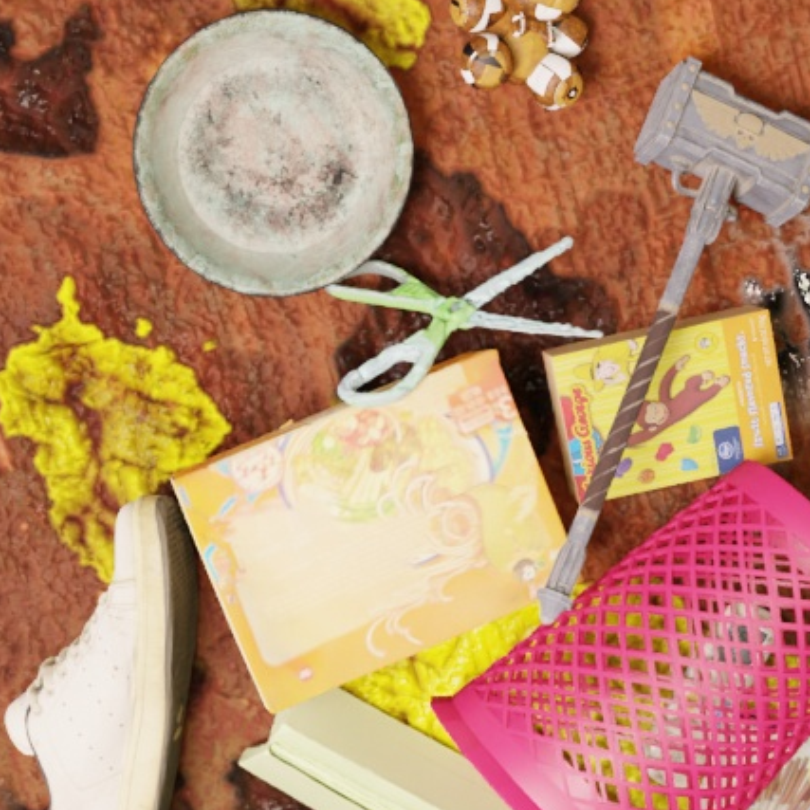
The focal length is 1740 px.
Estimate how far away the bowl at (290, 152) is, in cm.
98.9
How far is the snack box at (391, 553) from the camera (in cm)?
100.1
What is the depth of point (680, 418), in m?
1.002
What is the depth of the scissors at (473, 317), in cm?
97.6
